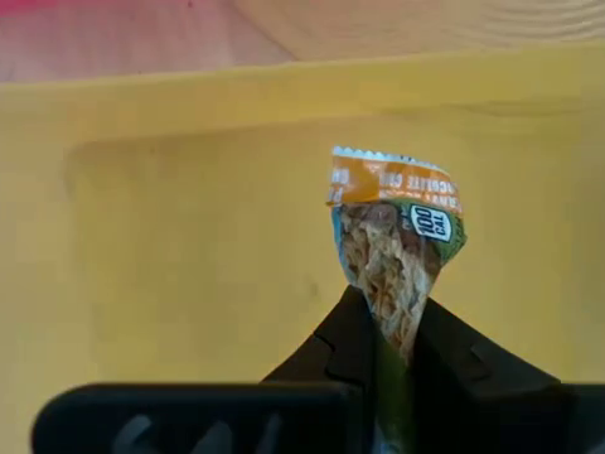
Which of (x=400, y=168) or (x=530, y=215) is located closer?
(x=400, y=168)

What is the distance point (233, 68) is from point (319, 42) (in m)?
0.038

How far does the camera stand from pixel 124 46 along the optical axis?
0.550ft

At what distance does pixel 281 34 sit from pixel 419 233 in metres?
0.125

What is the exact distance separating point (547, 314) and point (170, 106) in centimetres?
20.5

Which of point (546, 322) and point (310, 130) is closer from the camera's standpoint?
point (310, 130)

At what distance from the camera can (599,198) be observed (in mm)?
193

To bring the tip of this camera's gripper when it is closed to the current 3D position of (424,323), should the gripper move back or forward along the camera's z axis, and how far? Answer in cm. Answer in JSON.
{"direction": "back", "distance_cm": 3.1}

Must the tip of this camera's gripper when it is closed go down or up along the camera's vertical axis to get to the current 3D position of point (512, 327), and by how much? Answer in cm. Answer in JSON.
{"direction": "down", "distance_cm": 3.2}

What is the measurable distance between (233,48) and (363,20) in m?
0.056

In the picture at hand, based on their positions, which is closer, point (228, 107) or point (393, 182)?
point (393, 182)

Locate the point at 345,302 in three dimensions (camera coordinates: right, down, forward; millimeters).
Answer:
(10, 17, 90)

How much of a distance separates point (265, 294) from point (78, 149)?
96 millimetres

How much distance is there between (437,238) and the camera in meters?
0.082

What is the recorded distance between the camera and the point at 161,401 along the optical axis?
0.116 feet

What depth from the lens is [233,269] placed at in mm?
184

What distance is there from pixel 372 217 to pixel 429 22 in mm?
133

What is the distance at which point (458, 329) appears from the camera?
72 millimetres

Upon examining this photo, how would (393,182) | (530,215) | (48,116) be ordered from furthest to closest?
(530,215)
(48,116)
(393,182)

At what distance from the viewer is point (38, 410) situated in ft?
0.611

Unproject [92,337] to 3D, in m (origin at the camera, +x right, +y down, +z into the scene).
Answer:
(-0.089, 0.047, 0.183)

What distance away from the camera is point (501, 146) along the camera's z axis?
185mm

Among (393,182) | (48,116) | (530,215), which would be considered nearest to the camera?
(393,182)

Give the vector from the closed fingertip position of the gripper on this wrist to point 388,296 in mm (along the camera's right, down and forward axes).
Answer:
(-4, -5, -29)

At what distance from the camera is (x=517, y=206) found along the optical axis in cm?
19.0

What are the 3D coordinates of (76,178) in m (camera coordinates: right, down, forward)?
(-0.091, -0.020, 0.174)

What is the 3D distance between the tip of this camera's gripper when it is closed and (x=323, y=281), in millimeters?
81
